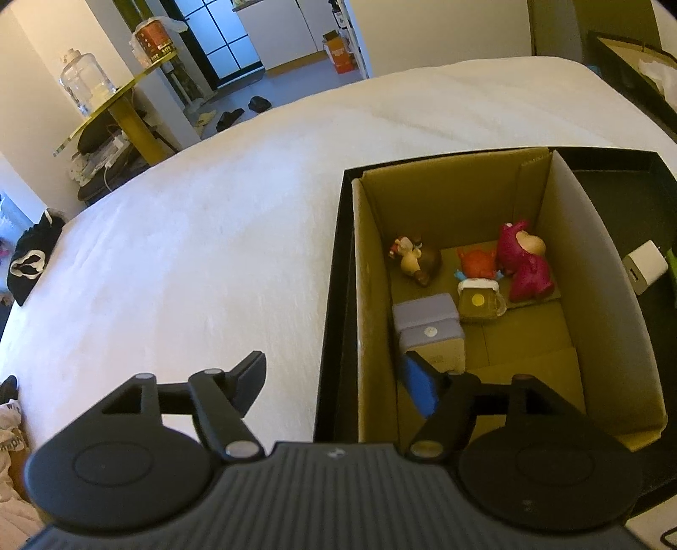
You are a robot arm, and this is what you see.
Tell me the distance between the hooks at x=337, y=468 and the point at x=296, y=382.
The camera can't see the hooks from here.
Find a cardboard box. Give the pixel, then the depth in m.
x=593, y=253, 0.142 metres
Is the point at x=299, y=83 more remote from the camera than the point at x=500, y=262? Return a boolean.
True
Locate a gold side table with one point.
x=123, y=101
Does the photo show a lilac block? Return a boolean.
True
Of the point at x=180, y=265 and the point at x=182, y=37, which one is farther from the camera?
The point at x=182, y=37
